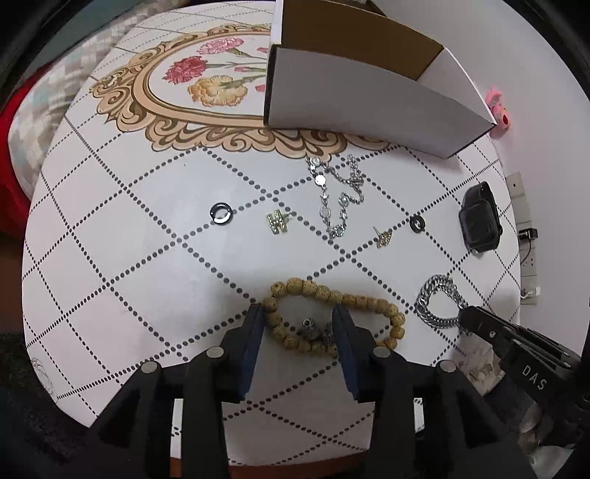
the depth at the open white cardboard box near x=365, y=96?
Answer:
About 0.113 m.
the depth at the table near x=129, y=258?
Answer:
About 0.118 m.
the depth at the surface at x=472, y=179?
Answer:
About 0.184 m.
